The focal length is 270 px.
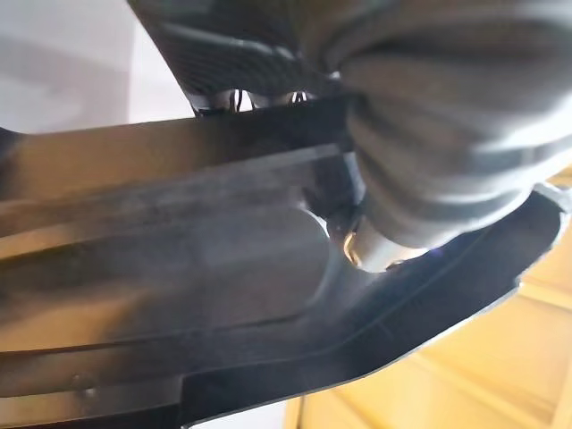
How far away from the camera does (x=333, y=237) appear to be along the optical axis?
0.309ft

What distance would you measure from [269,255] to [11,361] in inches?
4.91

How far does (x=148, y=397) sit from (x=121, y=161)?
0.120 meters

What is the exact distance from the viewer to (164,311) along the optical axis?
118 millimetres

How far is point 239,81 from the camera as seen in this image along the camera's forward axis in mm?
76

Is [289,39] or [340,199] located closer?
[289,39]

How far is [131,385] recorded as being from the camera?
0.132m

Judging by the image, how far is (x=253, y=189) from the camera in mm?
90

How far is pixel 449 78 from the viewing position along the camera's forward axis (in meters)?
0.040

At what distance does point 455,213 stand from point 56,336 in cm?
15.5

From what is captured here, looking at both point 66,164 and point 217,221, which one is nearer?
point 66,164

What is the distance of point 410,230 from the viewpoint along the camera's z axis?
0.061 m

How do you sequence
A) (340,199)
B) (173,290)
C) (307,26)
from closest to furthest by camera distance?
(307,26), (340,199), (173,290)

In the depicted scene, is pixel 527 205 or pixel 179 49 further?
pixel 527 205

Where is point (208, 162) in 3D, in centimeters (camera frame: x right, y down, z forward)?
(-2.1, -1.5, 6.7)

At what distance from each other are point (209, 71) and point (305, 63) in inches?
1.02

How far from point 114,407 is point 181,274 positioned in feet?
0.264

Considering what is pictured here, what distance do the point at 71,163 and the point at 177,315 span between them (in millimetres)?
77

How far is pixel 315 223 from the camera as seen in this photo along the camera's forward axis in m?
0.102

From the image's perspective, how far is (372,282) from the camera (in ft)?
0.408

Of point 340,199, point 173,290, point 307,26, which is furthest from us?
point 173,290

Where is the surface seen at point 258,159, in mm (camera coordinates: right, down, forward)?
(-9, -16, 68)

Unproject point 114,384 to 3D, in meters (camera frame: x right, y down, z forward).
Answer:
(-0.088, 0.079, 0.131)
